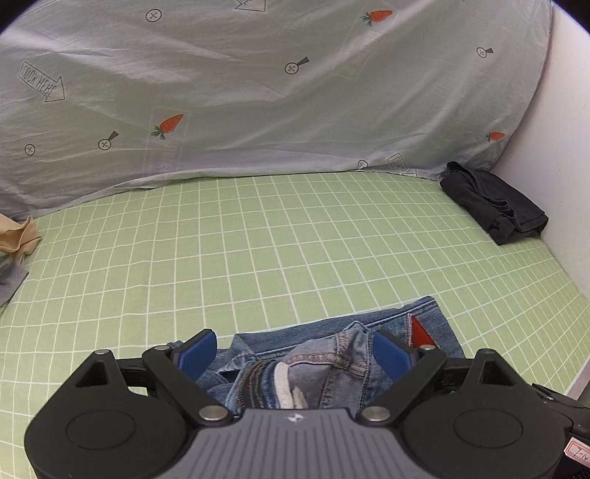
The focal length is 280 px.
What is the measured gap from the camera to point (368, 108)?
515 mm

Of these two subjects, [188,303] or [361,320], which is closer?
[361,320]

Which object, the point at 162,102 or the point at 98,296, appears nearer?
the point at 98,296

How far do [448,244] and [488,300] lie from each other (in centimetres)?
13.7

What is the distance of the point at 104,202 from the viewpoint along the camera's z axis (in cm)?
45.2

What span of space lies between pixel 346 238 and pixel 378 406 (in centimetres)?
39.8

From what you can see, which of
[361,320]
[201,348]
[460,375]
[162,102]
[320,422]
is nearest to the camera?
[320,422]

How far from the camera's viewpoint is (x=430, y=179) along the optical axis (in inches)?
25.83

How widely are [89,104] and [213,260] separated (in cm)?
38.7

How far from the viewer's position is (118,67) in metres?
0.303

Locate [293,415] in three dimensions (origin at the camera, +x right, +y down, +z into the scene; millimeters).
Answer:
(0, 34, 61)

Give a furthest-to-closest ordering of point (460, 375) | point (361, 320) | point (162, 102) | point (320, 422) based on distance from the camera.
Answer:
point (162, 102)
point (361, 320)
point (460, 375)
point (320, 422)

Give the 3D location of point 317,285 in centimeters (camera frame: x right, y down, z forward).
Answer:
(3.2, 1.5, 37.4)

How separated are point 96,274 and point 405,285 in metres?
0.468

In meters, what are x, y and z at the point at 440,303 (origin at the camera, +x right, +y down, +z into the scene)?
(0.220, 0.044, 0.375)

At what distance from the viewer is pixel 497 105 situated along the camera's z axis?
0.468 meters

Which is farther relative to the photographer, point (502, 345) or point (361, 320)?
point (502, 345)

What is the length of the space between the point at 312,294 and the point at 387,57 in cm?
51.3

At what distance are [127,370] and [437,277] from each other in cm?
44.2

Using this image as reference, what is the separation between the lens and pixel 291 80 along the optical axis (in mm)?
443

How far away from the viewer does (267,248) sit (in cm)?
41.2

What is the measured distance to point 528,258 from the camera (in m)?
0.498

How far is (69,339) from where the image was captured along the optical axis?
0.268 meters
